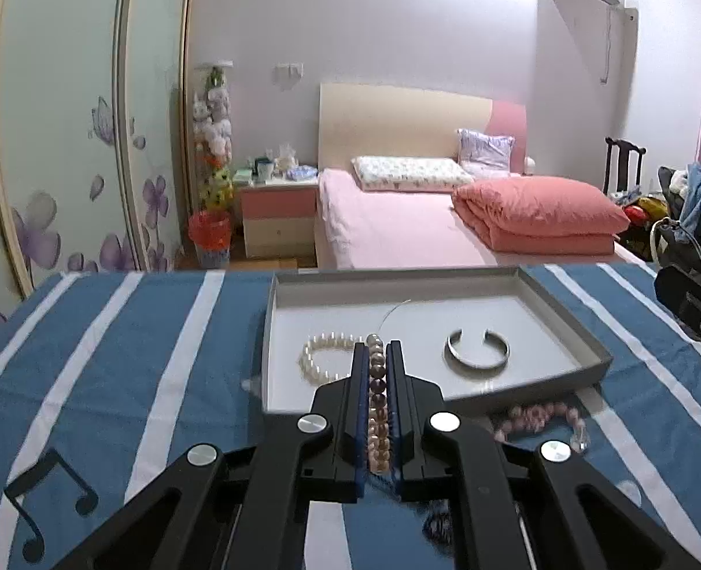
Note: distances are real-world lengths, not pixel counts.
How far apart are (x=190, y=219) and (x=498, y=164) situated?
197.7 centimetres

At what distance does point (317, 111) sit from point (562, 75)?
1.925 meters

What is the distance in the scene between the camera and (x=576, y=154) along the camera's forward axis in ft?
7.834

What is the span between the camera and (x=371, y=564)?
0.168m

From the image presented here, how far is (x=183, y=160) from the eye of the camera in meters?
1.969

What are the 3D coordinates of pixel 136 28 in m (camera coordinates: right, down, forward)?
(-0.983, -1.101, 1.053)

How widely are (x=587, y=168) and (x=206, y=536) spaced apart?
3.336m

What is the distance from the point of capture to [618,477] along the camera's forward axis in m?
0.196

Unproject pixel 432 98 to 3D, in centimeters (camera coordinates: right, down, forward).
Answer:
(51.8, -119.7, 203.0)

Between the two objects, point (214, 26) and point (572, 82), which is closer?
point (214, 26)

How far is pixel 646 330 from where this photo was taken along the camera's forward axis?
0.365 metres

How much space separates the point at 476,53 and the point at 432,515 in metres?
2.579

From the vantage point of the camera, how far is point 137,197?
1.406 m

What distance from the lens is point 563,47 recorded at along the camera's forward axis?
1.935m

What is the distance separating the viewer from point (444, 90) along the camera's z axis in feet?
6.764

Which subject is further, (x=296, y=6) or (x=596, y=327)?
(x=296, y=6)

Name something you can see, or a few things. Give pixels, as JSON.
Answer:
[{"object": "white pearl bracelet", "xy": [321, 356]}]

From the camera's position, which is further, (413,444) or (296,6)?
(296,6)
